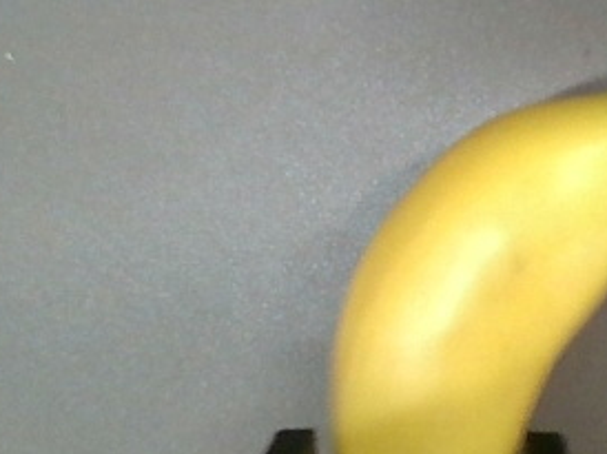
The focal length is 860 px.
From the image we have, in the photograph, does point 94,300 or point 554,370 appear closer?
point 554,370

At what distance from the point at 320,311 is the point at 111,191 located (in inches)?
2.19

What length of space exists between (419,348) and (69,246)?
10.0 centimetres

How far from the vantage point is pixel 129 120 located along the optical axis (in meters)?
0.203

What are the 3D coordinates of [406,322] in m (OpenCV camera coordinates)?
(0.018, 0.016, 0.149)

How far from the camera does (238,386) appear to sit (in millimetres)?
205

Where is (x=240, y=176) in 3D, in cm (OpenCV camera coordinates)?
(-1.3, -1.1, 19.6)

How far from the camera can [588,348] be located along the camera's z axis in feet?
0.574

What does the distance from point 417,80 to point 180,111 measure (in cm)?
5.5

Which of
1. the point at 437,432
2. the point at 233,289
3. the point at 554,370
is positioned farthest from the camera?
the point at 233,289

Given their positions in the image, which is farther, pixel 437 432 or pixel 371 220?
pixel 371 220

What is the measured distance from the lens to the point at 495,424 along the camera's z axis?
0.482 feet

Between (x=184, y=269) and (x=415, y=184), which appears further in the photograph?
(x=184, y=269)

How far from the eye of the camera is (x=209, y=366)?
206 mm

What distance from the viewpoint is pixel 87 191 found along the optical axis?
210 mm

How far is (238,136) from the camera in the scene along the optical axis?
0.195 metres

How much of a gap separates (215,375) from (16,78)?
0.270ft

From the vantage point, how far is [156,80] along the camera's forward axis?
0.655 feet

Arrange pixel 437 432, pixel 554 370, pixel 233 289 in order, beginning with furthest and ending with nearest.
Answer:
pixel 233 289 → pixel 554 370 → pixel 437 432

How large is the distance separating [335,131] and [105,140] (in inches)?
2.16

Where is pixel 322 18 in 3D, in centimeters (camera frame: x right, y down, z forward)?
(0.4, -4.4, 18.4)

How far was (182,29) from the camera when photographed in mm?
195

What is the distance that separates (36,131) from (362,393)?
0.106 metres
